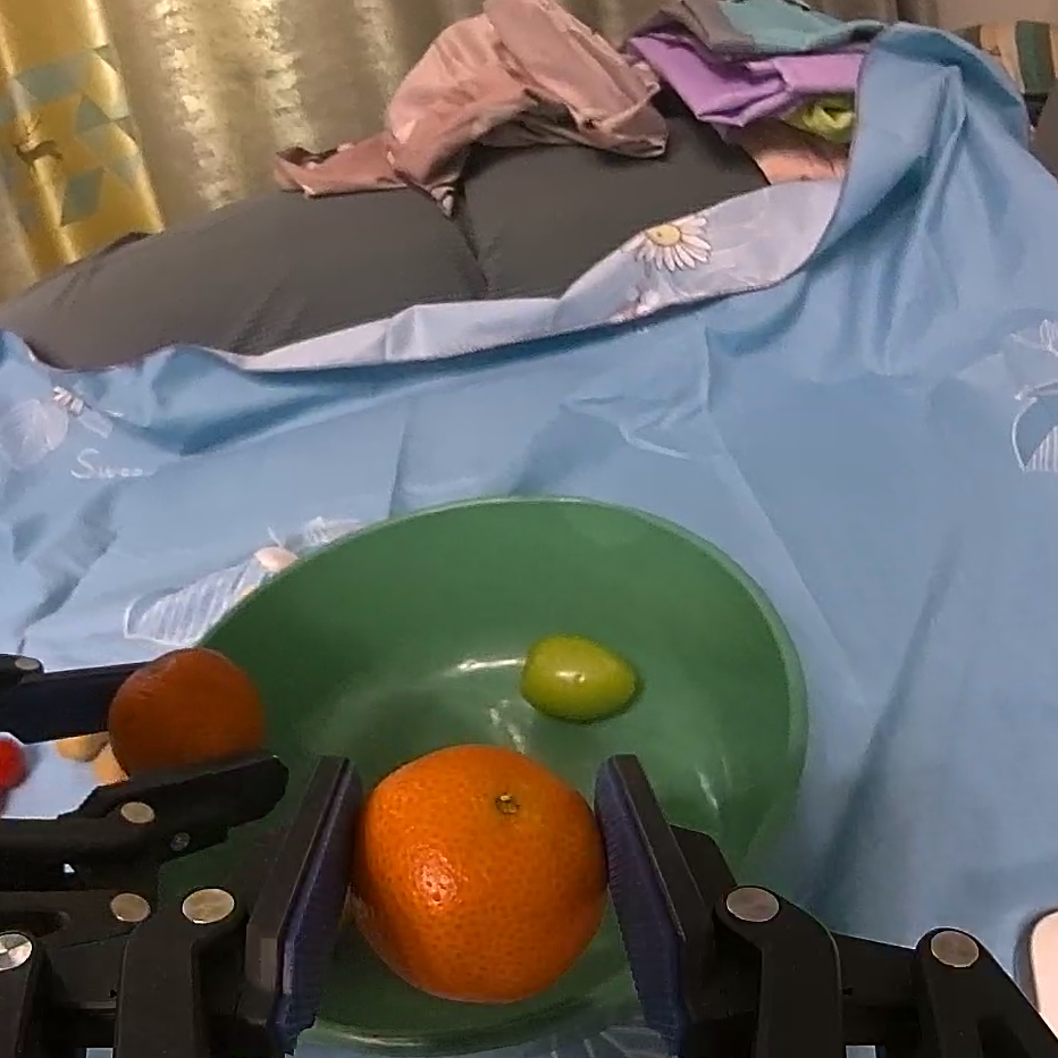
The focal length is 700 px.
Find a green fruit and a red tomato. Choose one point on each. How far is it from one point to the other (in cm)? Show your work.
Green fruit: at (576, 677), depth ≈ 26.2 cm
Red tomato: at (2, 758), depth ≈ 30.6 cm
Difference in the image plane ≈ 30.0 cm
Depth difference = 30.6 − 26.2 = 4.4 cm
Distance = √(difference in the image plane² + depth difference²) = √(30.0² + 4.4²) = 30.3 cm
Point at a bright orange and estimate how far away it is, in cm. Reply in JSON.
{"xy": [475, 856], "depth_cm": 9.7}
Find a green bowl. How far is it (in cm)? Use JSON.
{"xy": [380, 652], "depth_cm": 29.3}
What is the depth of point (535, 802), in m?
0.11
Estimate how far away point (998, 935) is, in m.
0.16
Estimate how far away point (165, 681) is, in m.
0.16
